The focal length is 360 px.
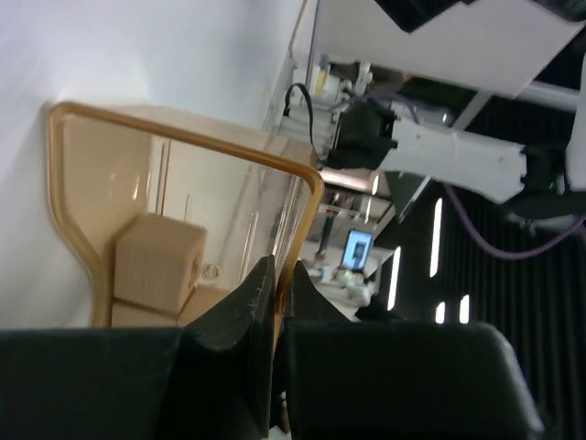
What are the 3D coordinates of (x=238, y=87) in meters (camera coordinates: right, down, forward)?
(-0.045, -0.103, 0.279)

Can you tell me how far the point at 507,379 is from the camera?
31 millimetres

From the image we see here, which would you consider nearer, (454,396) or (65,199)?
(454,396)

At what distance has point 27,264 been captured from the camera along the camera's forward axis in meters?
0.106

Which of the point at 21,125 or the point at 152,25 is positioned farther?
the point at 152,25

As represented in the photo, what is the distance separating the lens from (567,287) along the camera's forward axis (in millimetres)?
2742

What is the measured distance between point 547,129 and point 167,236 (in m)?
3.896

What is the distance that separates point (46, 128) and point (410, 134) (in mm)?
464

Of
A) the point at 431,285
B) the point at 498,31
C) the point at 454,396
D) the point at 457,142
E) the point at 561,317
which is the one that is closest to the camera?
the point at 454,396

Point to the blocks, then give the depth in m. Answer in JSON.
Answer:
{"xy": [160, 264], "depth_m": 0.155}

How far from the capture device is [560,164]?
0.490m

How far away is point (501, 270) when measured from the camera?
3.182 metres

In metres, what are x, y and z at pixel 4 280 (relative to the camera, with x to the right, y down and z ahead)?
(-0.081, 0.017, 0.098)

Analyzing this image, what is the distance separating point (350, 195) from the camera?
380.7 centimetres

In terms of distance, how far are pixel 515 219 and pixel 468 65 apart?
370 mm

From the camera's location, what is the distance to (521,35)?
65.4 cm

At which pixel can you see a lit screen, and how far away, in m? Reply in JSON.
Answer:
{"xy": [357, 247], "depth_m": 3.642}

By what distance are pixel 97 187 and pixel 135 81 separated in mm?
42

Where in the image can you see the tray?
(183, 137)

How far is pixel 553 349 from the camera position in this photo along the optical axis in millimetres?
2778
